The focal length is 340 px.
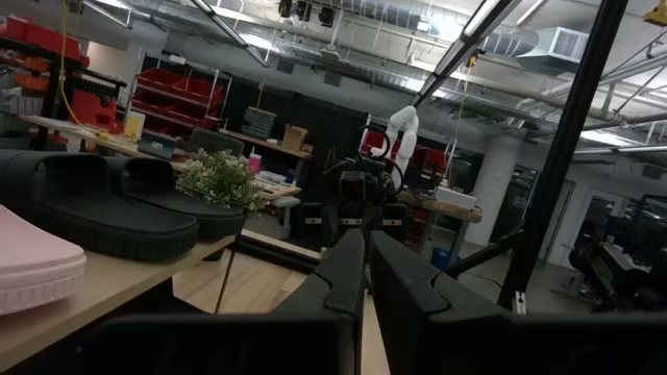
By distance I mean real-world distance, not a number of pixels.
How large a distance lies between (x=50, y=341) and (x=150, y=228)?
0.108 m

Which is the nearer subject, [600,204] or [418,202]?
[418,202]

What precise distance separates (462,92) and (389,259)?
488.2cm

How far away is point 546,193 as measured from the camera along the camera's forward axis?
2.276 feet

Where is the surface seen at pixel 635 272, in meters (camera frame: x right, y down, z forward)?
(0.479, 0.131, 0.534)

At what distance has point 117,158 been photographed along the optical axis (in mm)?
358

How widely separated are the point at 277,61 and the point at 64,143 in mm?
2822

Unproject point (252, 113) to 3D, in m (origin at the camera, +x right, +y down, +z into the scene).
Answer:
(-1.048, -0.981, 4.263)

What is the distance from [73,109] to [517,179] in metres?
5.136

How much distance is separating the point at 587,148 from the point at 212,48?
5.463 m

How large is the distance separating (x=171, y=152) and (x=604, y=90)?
435.3 centimetres

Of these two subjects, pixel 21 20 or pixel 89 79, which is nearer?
pixel 21 20

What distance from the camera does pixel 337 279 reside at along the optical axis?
7.1 cm

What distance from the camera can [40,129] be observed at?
235.5 cm

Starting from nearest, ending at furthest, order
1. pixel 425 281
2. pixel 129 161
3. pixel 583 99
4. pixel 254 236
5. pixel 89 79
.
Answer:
pixel 425 281
pixel 129 161
pixel 583 99
pixel 254 236
pixel 89 79

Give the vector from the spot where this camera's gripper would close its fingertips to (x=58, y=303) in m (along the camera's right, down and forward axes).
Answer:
(-0.174, 0.048, 0.088)

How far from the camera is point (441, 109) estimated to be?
4830 mm

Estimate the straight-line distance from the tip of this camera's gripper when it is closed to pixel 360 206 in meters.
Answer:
0.503

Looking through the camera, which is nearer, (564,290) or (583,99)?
(583,99)

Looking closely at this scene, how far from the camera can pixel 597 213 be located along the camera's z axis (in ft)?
15.589

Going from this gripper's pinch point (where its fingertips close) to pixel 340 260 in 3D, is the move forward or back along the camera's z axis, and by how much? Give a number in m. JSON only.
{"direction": "back", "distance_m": 0.029}

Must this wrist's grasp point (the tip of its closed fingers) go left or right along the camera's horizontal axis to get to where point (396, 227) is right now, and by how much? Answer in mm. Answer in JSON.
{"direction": "right", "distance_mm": 98}

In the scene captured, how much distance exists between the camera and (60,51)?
215.6 cm

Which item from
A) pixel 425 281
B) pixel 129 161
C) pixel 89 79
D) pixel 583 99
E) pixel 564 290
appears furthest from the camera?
pixel 564 290

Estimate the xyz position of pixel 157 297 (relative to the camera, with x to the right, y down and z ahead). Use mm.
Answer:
(-225, 135, 425)

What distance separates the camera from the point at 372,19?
12.111ft

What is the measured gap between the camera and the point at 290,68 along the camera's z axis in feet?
15.259
